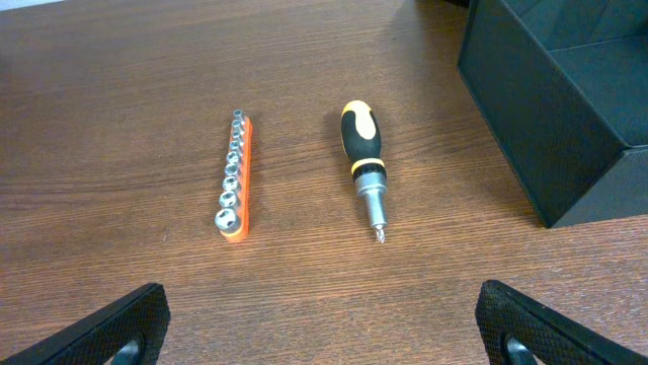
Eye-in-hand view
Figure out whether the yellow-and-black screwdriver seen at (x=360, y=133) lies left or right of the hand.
Looks like right.
